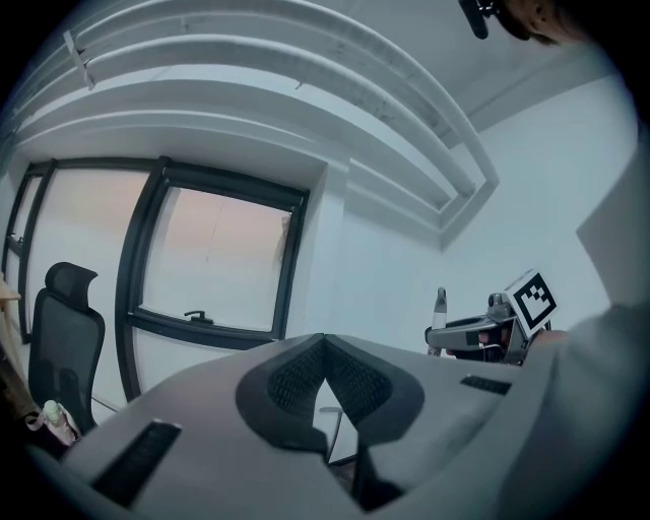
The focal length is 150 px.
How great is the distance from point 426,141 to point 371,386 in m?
1.011

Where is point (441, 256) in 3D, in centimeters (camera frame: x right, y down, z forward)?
(91.3, -2.6, 103.2)

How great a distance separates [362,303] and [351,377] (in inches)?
25.63

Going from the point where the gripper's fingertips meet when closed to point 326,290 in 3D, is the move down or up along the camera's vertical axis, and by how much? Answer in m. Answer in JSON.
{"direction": "down", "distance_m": 0.066}

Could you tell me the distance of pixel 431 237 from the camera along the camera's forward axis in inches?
39.23

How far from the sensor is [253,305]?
777mm

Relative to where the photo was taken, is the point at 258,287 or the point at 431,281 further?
the point at 431,281

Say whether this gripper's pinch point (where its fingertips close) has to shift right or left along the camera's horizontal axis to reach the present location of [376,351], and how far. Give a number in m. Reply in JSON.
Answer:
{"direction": "right", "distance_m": 0.022}

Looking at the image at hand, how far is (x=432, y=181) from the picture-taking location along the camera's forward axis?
88.2 centimetres

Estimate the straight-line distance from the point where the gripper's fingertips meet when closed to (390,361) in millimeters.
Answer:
49

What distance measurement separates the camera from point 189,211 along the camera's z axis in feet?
2.212

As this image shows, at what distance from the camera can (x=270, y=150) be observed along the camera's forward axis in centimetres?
59.2

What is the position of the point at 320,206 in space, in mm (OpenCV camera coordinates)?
(-16, -225, 628)

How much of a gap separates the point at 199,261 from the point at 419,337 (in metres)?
1.387

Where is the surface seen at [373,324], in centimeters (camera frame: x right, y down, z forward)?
(24.1, 32.0, 70.7)

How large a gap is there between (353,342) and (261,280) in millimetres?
804

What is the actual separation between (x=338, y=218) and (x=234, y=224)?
577mm

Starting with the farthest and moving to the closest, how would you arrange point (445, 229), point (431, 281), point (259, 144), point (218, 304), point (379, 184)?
point (445, 229)
point (431, 281)
point (379, 184)
point (218, 304)
point (259, 144)

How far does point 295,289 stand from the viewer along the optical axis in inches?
28.35

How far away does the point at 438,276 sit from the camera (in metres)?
0.986

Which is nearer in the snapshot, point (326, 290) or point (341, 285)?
point (326, 290)

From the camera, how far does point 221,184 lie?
69.3 cm

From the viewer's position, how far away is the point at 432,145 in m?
0.612

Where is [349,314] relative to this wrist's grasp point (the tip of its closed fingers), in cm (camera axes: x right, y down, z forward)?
(10.6, 19.1, 55.1)

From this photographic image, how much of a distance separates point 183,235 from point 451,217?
1815mm

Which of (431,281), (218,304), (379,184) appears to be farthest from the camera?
(431,281)

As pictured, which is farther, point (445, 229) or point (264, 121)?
point (445, 229)
